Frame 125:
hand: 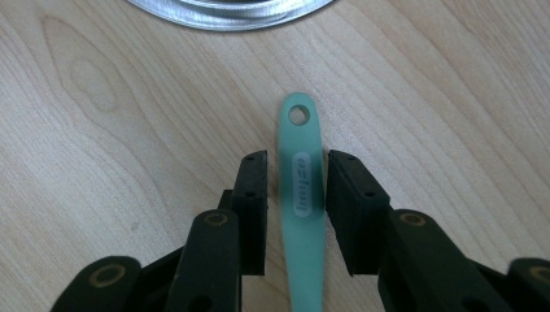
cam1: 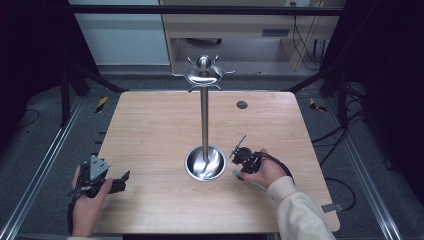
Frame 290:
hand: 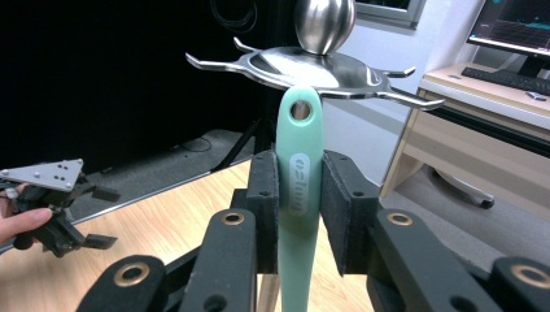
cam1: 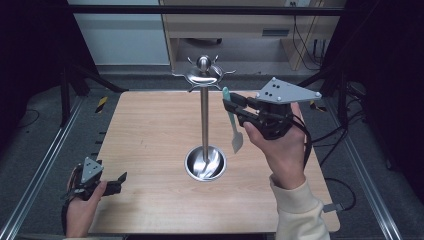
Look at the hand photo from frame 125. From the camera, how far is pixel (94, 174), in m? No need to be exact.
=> I'd estimate 0.11 m.
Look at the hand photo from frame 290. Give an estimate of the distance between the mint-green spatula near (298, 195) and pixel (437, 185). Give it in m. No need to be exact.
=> I get 2.05 m.
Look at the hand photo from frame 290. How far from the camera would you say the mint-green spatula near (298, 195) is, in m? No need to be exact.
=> About 0.11 m from the camera.
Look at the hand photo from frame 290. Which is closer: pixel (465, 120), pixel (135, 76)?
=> Pixel (465, 120) is nearer.
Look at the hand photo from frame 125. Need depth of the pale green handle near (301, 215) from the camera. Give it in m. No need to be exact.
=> About 0.09 m from the camera.
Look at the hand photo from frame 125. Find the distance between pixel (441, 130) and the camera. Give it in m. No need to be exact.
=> 0.11 m, roughly.
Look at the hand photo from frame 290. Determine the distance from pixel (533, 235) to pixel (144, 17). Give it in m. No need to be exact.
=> approx 2.32 m
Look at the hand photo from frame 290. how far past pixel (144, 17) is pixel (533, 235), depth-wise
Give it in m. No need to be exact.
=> It's 0.23 m farther away.
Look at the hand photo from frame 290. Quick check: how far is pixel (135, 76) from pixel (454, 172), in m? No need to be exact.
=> roughly 1.64 m
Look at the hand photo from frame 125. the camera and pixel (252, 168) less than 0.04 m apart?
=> No.
